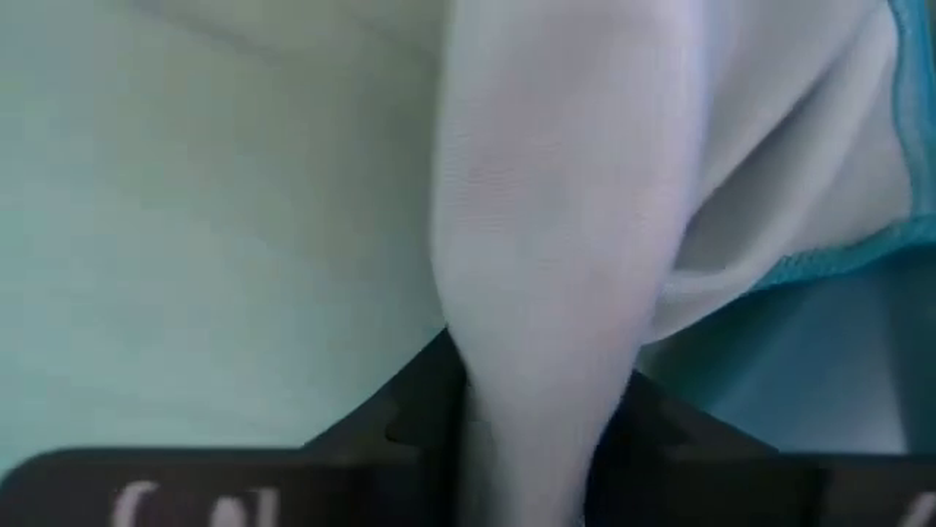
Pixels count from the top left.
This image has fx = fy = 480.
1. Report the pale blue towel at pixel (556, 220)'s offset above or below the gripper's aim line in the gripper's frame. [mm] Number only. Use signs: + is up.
+36
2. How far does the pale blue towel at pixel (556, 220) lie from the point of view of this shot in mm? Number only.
74
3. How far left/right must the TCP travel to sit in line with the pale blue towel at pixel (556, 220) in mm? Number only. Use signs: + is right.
+3
